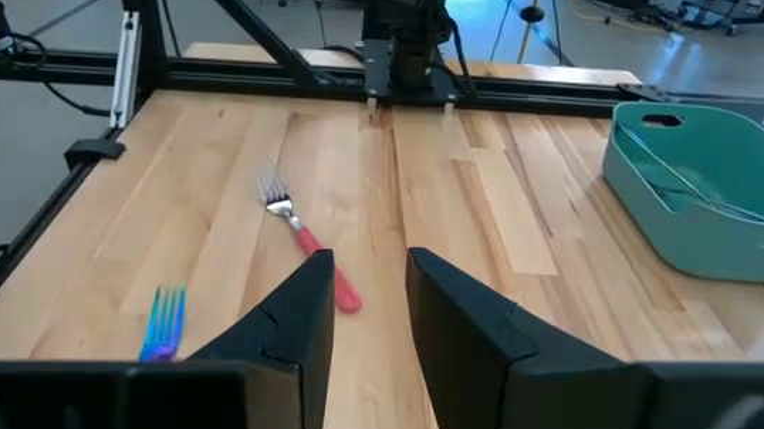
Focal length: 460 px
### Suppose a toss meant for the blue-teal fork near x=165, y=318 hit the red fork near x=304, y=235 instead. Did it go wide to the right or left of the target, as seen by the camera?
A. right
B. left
A

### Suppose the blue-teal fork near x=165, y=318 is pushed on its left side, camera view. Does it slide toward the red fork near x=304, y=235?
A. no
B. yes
B

